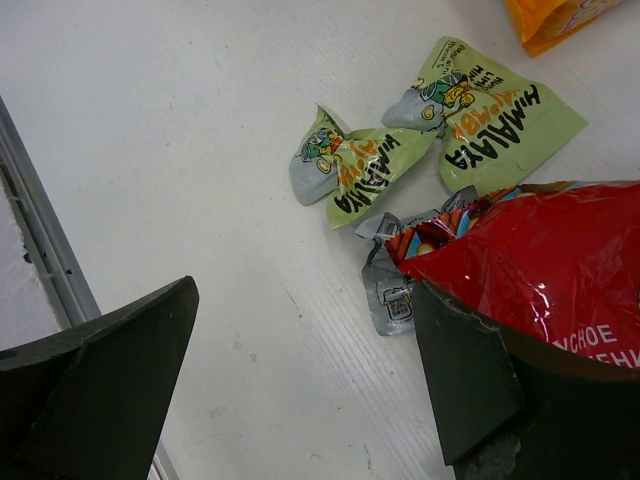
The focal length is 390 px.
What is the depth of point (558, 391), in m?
0.06
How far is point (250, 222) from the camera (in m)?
0.30
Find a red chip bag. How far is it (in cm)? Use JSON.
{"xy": [543, 259], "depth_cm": 15.1}
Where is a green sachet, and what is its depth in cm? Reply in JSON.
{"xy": [503, 122], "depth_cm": 22.8}
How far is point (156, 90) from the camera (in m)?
0.34
